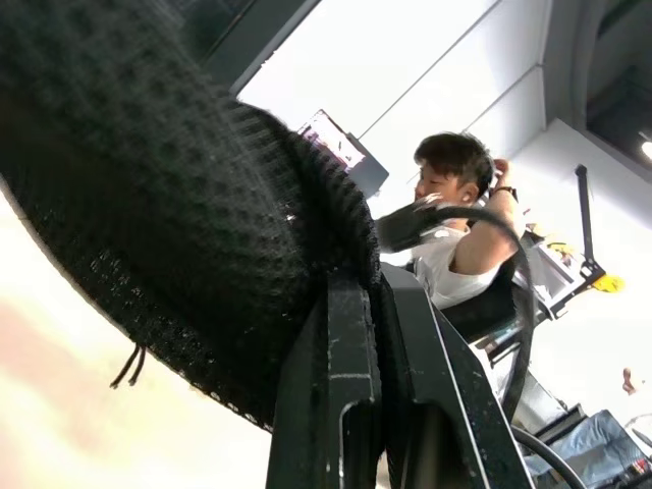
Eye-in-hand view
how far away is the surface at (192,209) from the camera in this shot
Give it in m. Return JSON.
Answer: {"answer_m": 0.073}
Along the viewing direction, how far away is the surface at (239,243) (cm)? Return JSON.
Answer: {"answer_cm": 7.7}
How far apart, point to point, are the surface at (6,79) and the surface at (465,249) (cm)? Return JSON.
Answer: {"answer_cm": 94.8}
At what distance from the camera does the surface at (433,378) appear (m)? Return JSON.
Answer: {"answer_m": 0.060}
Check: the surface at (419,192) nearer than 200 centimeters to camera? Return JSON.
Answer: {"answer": true}
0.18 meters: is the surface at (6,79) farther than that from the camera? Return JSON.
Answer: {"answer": false}
